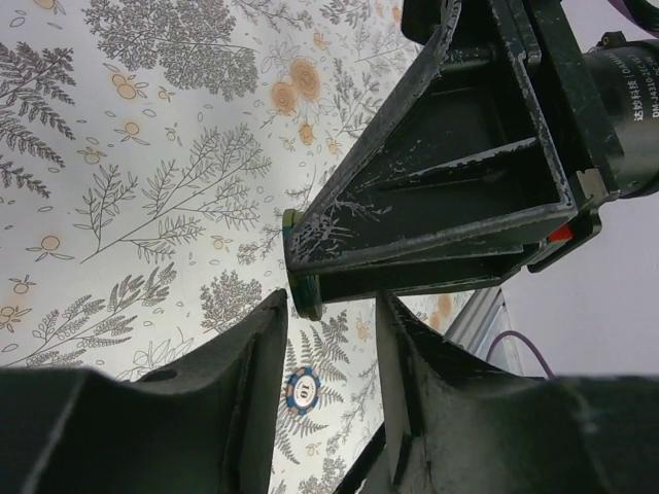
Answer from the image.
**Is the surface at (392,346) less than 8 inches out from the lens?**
Yes

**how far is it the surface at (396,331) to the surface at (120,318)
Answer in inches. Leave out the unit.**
8.2

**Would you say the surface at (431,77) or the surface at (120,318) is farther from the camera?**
surface at (120,318)

